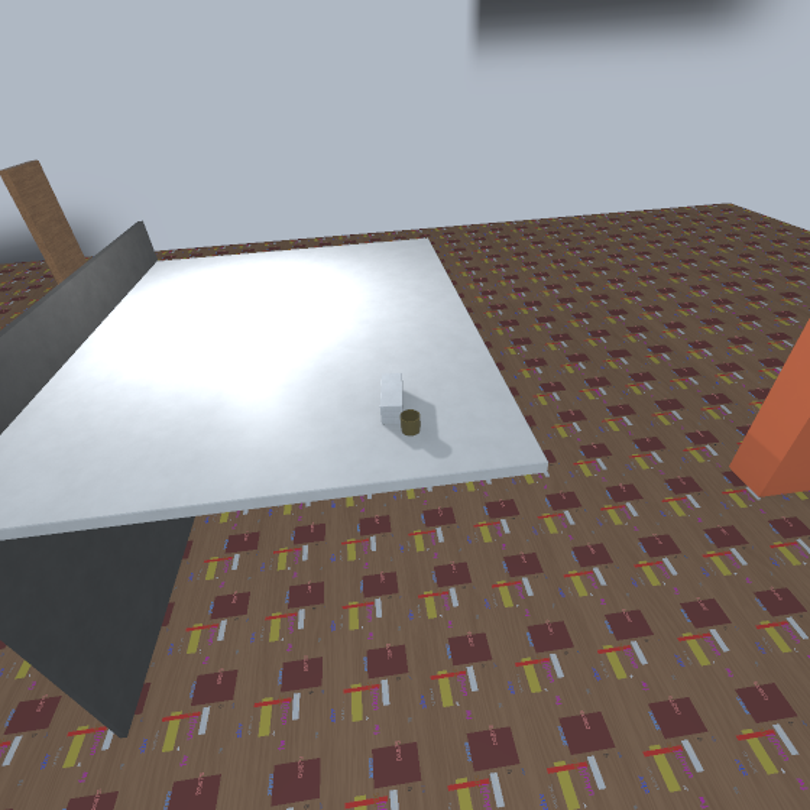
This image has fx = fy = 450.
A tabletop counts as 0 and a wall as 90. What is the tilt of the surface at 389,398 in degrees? 1°
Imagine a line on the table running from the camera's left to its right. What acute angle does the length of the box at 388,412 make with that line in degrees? 89°
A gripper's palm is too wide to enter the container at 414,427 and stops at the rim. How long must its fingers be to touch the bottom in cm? 3.2 centimetres
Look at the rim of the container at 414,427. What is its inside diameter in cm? 3.8 centimetres
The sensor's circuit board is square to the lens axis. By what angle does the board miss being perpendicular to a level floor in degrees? 37°
